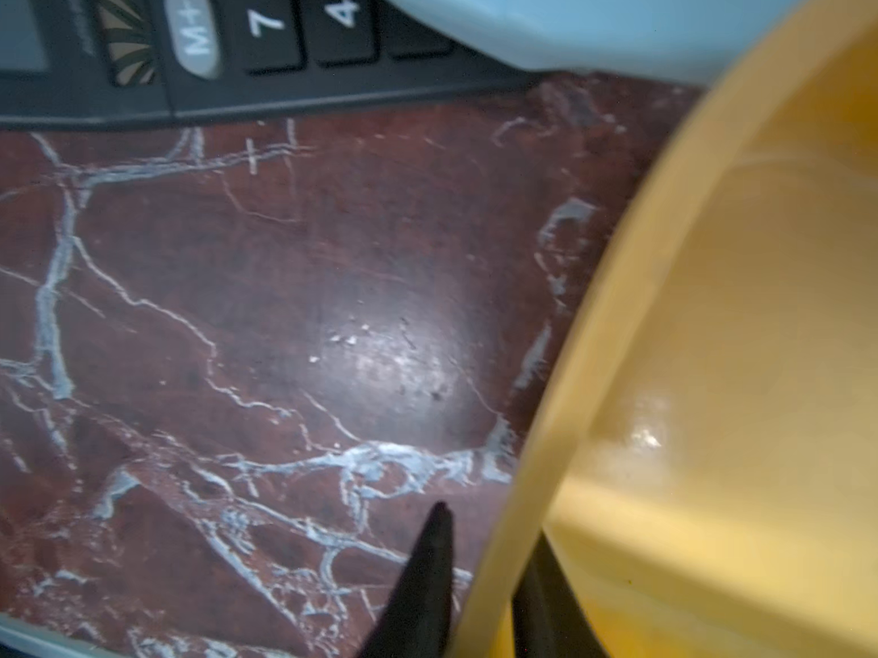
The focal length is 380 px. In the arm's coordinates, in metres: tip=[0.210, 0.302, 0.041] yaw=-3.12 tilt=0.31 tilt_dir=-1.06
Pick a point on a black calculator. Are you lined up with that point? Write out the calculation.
Black calculator: at (120, 104)
Where the gripper would land: (496, 458)
Error right in the picture ≈ -0.086 m
Error up in the picture ≈ 0.095 m
Picture right, in the arm's axes = (cos(yaw), sin(yaw)) = (cos(-3.12), sin(-3.12)) = (-1.000, -0.022)
Picture up, in the arm's axes = (-sin(yaw), cos(yaw)) = (0.022, -1.000)
Move = error right · picture right + error up · picture up = -0.086 · (-1.000, -0.022) + 0.095 · (0.022, -1.000) = (0.088, -0.093) m
Target = tip + move = (0.210, 0.302) + (0.088, -0.093) = (0.298, 0.209) m
Distance to move = √(0.088² + (-0.093)²) = 0.128 m
Lined up (within 0.02 m)? 0.128 ≥ 0.02, so no
